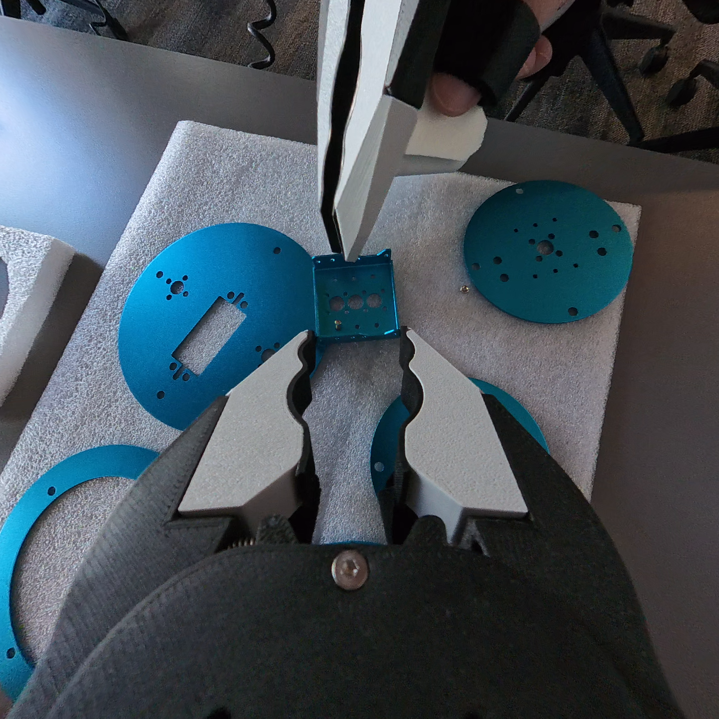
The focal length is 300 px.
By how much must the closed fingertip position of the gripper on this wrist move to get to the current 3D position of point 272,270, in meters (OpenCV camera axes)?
(-0.048, -0.035, 0.015)

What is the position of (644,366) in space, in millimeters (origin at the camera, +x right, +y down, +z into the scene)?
(135, 3, 142)

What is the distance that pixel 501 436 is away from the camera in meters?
0.079

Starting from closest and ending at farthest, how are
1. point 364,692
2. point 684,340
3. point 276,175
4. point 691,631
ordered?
1. point 364,692
2. point 691,631
3. point 684,340
4. point 276,175

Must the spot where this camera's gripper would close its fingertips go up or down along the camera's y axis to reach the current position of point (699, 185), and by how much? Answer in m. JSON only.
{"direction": "up", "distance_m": 0.077}

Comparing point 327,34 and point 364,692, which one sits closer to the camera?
point 364,692

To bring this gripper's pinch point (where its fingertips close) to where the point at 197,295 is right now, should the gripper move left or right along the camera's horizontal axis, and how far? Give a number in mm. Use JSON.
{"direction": "left", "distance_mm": 90}

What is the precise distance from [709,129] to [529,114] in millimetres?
454

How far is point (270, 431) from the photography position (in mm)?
81

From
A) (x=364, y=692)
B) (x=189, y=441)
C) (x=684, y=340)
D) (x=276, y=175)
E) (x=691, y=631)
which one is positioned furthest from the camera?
(x=276, y=175)

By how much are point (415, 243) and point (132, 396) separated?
174 millimetres

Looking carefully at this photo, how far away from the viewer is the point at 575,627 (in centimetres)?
4.4

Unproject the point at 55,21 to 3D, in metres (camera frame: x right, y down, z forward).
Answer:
(-1.282, -1.427, 1.272)

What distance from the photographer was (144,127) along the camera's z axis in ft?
0.676

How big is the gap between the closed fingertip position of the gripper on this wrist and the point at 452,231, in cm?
7.6

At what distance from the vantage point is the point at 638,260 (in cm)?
15.3

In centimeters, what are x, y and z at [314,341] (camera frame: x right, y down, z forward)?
(-2.0, -0.8, 13.2)

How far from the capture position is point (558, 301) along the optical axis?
0.484ft

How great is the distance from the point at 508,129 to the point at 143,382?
0.251 metres

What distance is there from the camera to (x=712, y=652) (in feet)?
0.388

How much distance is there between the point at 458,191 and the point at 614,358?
0.117 m

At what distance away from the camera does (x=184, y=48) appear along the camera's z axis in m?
1.175

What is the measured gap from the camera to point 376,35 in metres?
0.099

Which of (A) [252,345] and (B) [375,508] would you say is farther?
(A) [252,345]

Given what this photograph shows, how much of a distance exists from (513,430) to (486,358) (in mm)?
73

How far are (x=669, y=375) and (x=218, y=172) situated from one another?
267 millimetres

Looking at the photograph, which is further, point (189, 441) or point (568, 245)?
point (568, 245)
